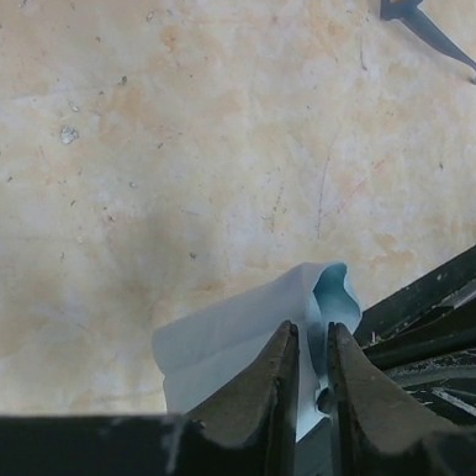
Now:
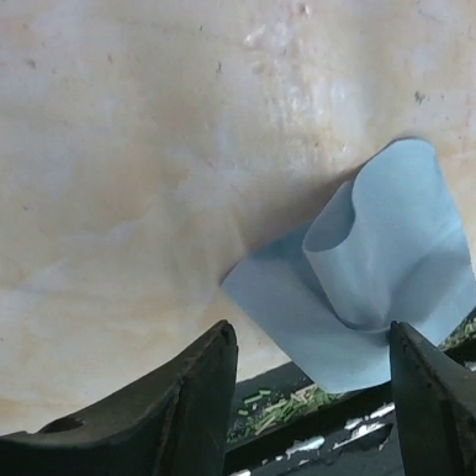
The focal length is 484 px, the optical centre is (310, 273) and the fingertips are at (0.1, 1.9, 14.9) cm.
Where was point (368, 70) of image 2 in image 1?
[157, 246]
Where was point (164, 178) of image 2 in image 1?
[31, 325]
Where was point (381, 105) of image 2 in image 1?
[170, 263]
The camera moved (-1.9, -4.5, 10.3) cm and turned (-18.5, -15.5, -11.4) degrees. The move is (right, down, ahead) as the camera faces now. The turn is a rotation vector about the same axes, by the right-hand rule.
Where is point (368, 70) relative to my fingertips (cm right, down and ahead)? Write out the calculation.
Match in image 1: (157, 246)
Lens distortion: small
Without the rotation = (157, 246) rotated by (18.5, 15.5, 11.4) degrees = (311, 67)
Parallax in x = 311 - 368 = -57 px
Pixels from centre = 311 - 310 = 1 px
Depth = (focal length · move right - pixels from centre · move ahead) / parallax = (484 · (-1.9) - 1 · 10.3) / (-57) = (-919.6 - 10.3) / (-57) = -929.9 / (-57) = 16.3 cm
Right of the camera = (x - centre x) · depth / focal length = (368 - 310) · 16.3 / 484 = 2.0 cm
Down from the camera = (y - centre y) · depth / focal length = (70 - 273) · 16.3 / 484 = -6.8 cm
Offset = (right, down, depth) - fingertips = (2.0, -6.8, 16.3) - (0.1, 1.9, 14.9) = (1.9, -8.7, 1.4) cm
Would the fingertips close on that exact spot? no
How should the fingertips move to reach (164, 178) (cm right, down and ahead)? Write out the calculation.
Match in image 1: (31, 325)
Lens distortion: small
Without the rotation = (31, 325) rotated by (18.5, 15.5, 11.4) degrees = (190, 130)
Parallax in y = 130 - 178 = -48 px
Pixels from centre = 130 - 273 = -143 px
Depth = (focal length · move down - pixels from centre · move ahead) / parallax = (484 · (-4.5) - (-143) · 10.3) / (-48) = (-2178 - (-1472.9)) / (-48) = -705.1 / (-48) = 14.7 cm
Right of the camera = (x - centre x) · depth / focal length = (164 - 310) · 14.7 / 484 = -4.4 cm
Down from the camera = (y - centre y) · depth / focal length = (178 - 273) · 14.7 / 484 = -2.9 cm
Offset = (right, down, depth) - fingertips = (-4.4, -2.9, 14.7) - (0.1, 1.9, 14.9) = (-4.5, -4.8, -0.2) cm
Would the fingertips close on that exact spot? no
